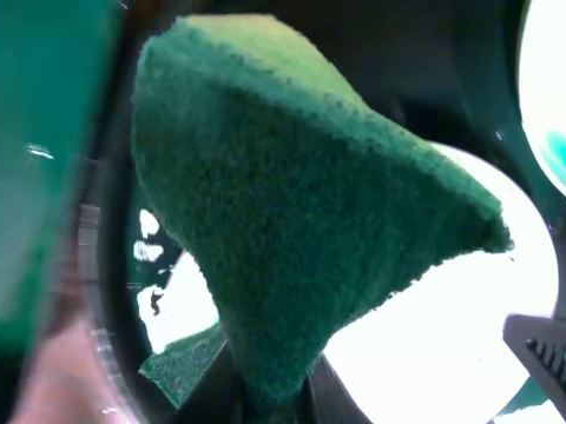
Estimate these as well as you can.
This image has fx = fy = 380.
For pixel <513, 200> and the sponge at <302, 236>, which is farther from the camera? Pixel <513, 200>
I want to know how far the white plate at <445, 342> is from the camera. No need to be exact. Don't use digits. Twenty-one centimetres
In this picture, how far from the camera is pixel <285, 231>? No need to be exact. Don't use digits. Seven centimetres
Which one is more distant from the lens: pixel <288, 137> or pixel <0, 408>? Pixel <0, 408>
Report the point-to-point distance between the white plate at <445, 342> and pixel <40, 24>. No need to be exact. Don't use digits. Twenty-four centimetres
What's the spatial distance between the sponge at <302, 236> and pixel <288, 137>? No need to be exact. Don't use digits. Two centimetres
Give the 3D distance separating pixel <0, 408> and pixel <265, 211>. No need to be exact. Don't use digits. Twenty-two centimetres
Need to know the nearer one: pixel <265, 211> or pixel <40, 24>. Pixel <265, 211>
